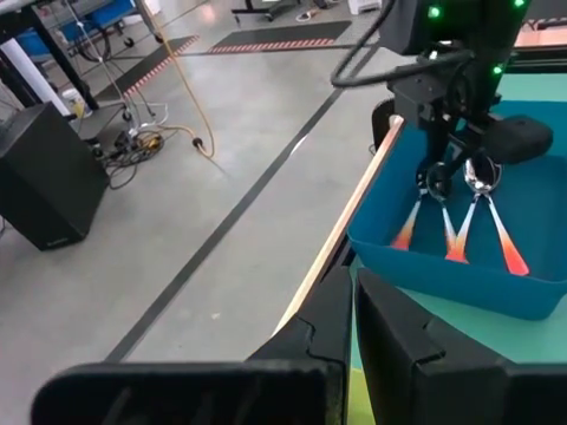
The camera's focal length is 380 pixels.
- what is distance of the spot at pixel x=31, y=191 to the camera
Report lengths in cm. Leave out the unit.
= 191.1
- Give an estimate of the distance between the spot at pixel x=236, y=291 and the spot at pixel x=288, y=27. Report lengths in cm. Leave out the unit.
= 309.0
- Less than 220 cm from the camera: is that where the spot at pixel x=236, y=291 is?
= Yep
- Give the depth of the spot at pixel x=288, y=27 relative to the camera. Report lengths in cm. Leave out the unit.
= 378.0
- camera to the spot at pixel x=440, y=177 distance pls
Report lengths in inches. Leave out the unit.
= 16.3
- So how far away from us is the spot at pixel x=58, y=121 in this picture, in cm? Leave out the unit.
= 223.5
